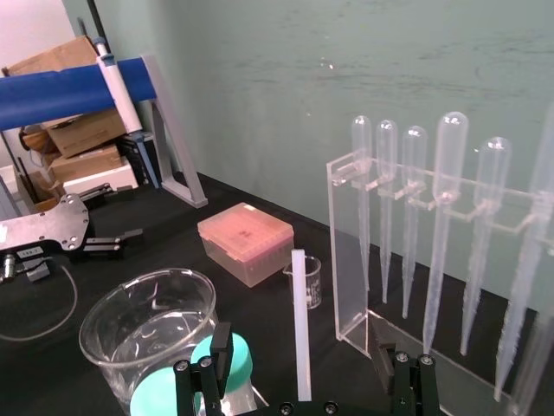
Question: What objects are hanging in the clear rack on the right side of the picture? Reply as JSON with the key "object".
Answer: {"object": "plastic droppers"}

Question: Which sits in front relative to the camera, the rod at (300, 295) or point (221, 100)?
Answer: The rod at (300, 295)

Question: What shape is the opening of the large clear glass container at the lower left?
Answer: The opening of the glass container is round.

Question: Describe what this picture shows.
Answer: A black tabletop holds lab items, including a rack of clear plastic droppers, a glass dish, a small beaker, a pinkish box and teal-capped containers, with robot gripper parts and cardboard boxes also in view.

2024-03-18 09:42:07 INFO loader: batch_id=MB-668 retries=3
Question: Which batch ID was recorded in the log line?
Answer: MB-668

